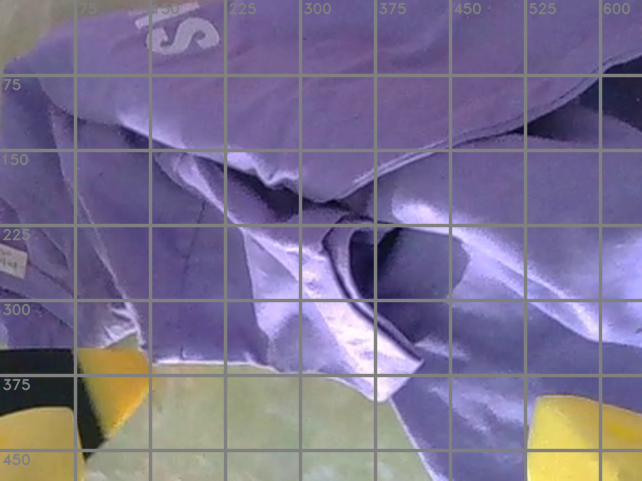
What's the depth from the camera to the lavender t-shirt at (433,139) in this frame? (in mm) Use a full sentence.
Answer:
The lavender t-shirt at (433,139) has a depth from the camera of 231 millimeters.
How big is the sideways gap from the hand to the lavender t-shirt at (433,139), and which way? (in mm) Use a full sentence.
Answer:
Lining my fingers up with the lavender t-shirt at (433,139) takes a sideways move of 44 millimeters right.
